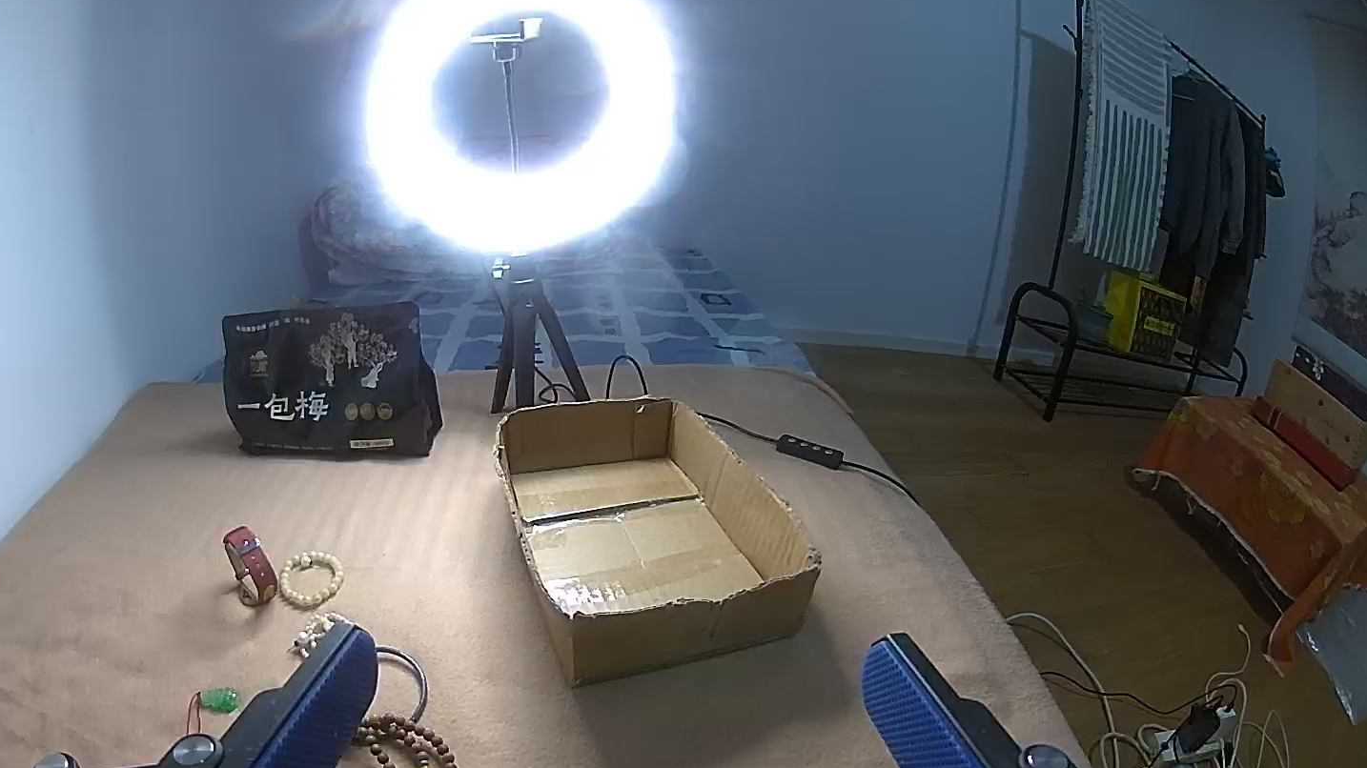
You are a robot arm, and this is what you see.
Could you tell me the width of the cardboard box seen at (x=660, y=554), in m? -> Approximately 0.191 meters.
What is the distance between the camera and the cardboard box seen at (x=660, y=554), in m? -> Close to 0.442 meters.
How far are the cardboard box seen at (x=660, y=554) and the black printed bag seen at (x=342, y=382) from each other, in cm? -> Somewhere around 35.6 centimeters.
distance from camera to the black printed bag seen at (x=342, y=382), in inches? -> Depth: 21.3 inches.
